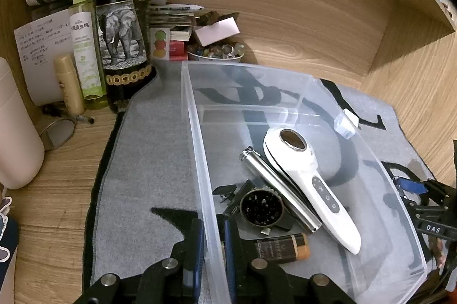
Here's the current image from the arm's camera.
How wide does the hand have to open to take the round black grinder at <260, 207>? No need to be exact. I'd estimate 0.03 m.
Which lies at a shorter distance from the camera: the elephant label at <120, 35> or the cream tube at <68, 82>? The closer one is the elephant label.
For the small brown bottle at <280, 246> and the green spray bottle at <86, 45>, which is farther from the camera? The green spray bottle.
